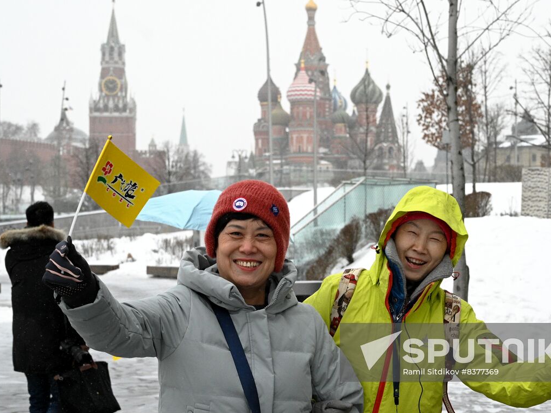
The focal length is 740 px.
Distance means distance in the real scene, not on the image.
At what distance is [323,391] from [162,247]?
27.6 meters

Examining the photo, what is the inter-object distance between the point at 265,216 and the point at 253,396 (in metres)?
0.63

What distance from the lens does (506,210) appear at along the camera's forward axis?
26.6 metres

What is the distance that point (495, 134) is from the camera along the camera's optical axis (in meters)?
40.7

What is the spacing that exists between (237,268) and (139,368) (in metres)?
7.72

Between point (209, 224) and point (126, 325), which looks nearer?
point (126, 325)

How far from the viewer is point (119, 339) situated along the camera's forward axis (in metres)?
2.21

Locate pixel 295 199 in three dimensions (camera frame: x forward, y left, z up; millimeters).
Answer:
(34339, -941, 304)

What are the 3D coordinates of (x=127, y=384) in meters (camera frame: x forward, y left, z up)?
(8.70, 1.72, -2.08)

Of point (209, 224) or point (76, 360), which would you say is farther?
point (76, 360)

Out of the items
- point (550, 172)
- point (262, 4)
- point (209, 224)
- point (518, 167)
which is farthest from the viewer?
point (518, 167)

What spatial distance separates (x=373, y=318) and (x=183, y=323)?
2.92 feet

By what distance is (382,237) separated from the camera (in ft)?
10.3

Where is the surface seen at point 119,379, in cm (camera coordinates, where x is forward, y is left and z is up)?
(907, 190, -210)

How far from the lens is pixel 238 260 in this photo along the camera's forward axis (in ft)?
8.47

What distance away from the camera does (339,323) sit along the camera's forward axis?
3.01m

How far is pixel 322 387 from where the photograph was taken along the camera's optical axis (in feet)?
8.63

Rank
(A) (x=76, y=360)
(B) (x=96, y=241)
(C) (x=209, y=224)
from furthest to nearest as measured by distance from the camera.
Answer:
(B) (x=96, y=241), (A) (x=76, y=360), (C) (x=209, y=224)

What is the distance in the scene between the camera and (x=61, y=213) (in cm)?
4370

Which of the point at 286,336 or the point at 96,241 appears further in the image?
the point at 96,241

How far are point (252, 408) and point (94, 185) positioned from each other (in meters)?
1.12

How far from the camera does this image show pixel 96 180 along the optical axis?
2929mm

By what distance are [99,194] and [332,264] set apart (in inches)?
507
